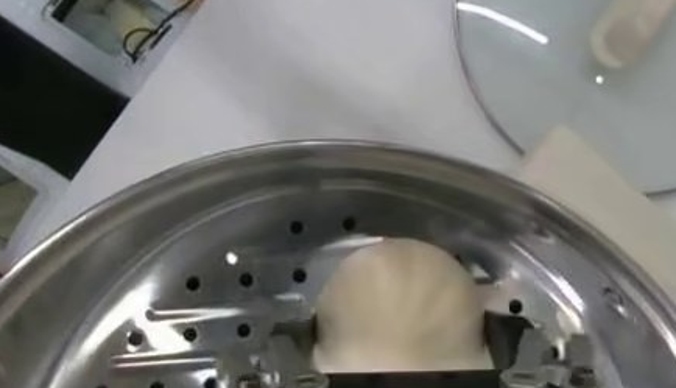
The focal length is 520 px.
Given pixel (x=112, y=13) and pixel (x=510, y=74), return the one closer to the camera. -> pixel (x=510, y=74)
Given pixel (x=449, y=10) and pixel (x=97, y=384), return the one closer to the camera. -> pixel (x=97, y=384)
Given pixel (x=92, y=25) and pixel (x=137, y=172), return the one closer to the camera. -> pixel (x=137, y=172)
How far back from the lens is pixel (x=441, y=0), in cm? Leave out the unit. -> 40.1
